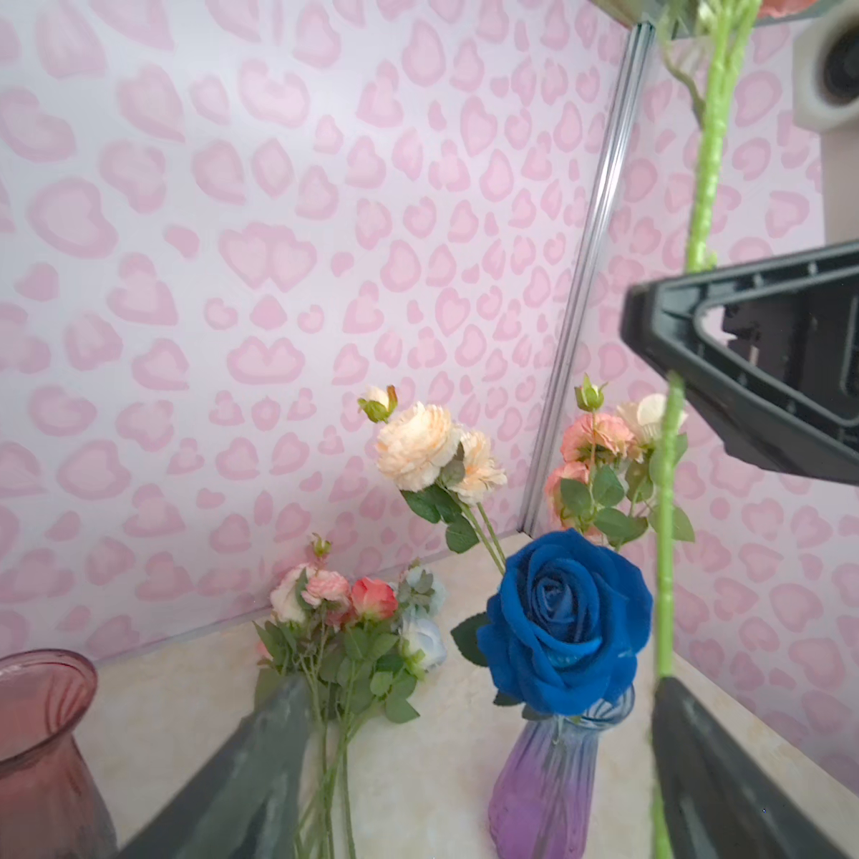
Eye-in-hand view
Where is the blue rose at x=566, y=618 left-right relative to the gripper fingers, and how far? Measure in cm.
right 3.9
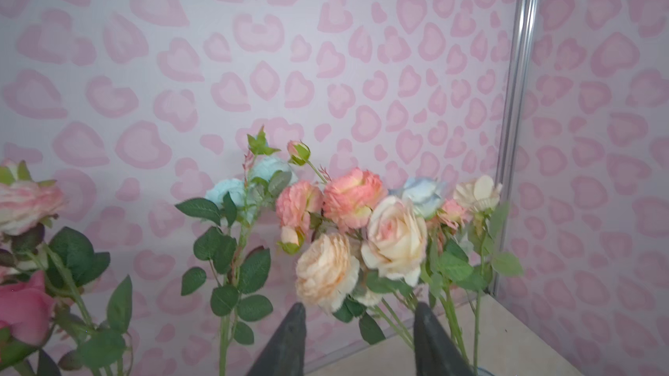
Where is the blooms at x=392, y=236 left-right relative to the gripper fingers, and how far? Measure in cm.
right 3.6
